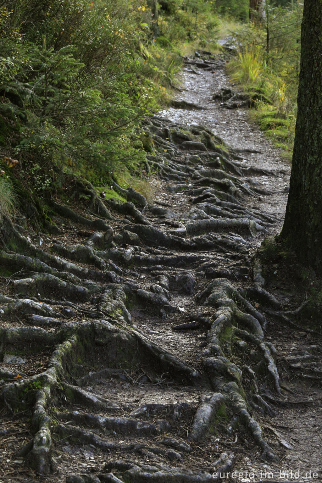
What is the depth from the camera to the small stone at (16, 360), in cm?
357.0
